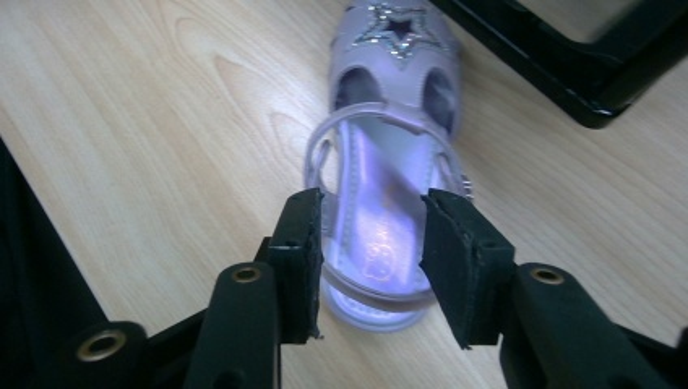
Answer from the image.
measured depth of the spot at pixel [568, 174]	18.8 cm
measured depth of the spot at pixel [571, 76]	19.1 cm
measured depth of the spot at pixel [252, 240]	18.3 cm
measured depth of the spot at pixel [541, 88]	20.1 cm
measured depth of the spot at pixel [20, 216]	19.6 cm
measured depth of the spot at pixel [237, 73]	21.5 cm
